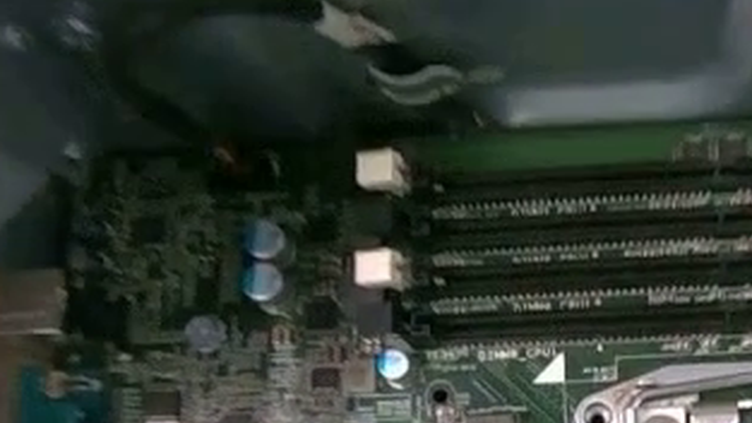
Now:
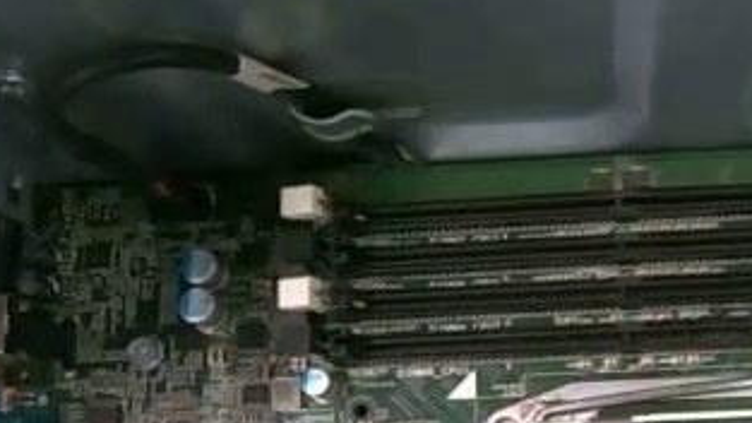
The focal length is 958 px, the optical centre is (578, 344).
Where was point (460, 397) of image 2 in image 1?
[547, 381]
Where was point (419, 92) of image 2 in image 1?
[504, 51]
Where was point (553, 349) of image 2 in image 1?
[647, 330]
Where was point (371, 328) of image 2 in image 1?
[450, 306]
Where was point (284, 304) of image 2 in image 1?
[363, 279]
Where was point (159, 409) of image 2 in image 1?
[221, 395]
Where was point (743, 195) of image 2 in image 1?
out of view
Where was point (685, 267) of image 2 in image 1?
out of view
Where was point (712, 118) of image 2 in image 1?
out of view
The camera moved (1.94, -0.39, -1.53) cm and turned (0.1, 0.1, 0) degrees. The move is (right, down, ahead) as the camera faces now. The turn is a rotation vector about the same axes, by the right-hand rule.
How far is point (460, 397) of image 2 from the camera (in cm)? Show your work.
Match in image 1: (547, 381)
Lens distortion: small
Without the rotation = (547, 381) rotated by (-0.1, -0.1, 0) degrees = (545, 383)
Parallax in x = 545 - 460 = 85 px
Pixels from centre = 545 - 578 = -33 px
Depth = (focal length * move right - pixels from centre * move ahead) / parallax = (958 * 1.94 - (-33) * (-1.53)) / 85 = (1858.52 - 50.49) / 85 = 1808.03 / 85 = 21.3 cm
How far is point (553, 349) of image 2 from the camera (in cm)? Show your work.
Match in image 1: (647, 330)
Lens distortion: small
Without the rotation = (647, 330) rotated by (-0.1, -0.1, 0) degrees = (645, 332)
Parallax in x = 645 - 553 = 92 px
Pixels from centre = 645 - 578 = 67 px
Depth = (focal length * move right - pixels from centre * move ahead) / parallax = (958 * 1.94 - 67 * (-1.53)) / 92 = (1858.52 - (-102.51)) / 92 = 1961.03 / 92 = 21.3 cm
